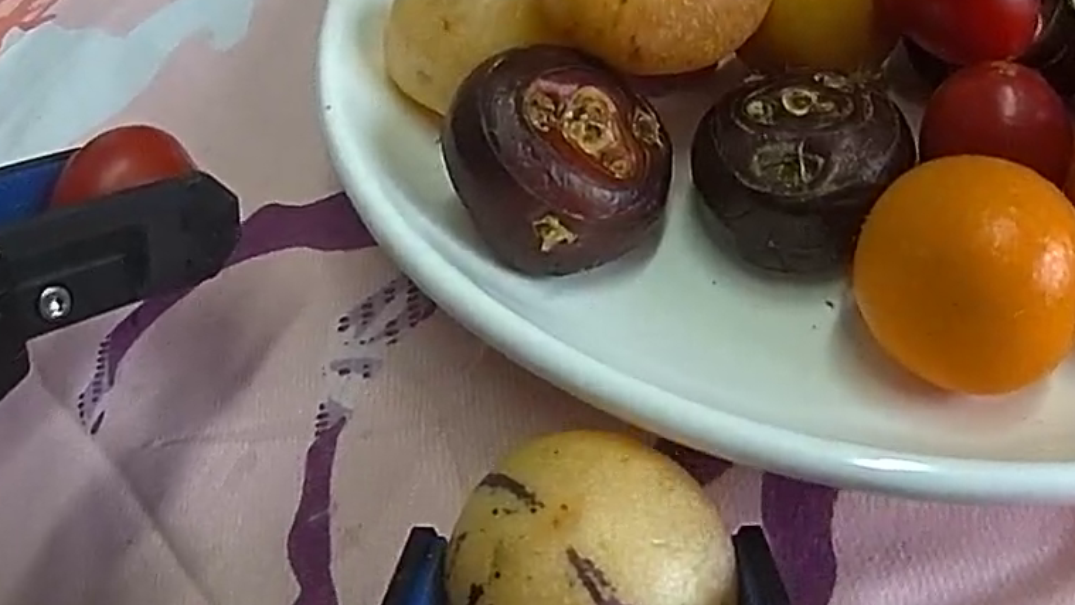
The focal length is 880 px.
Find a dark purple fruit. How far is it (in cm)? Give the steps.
Pixel: (557, 156)
Edges: (500, 54), (615, 257)
Size in pixels = sqrt((615 - 500)^2 + (257 - 54)^2) = 233 px
Real size: about 4.0 cm
Depth = focal length * real size / size in pixels = 880 * 4.0 / 233 = 15.1 cm
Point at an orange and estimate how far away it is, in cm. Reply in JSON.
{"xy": [975, 252], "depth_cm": 11.4}
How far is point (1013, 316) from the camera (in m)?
0.113
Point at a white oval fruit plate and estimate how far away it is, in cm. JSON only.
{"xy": [730, 360], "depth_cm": 14.1}
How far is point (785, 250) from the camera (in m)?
0.142
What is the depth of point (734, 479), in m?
0.137
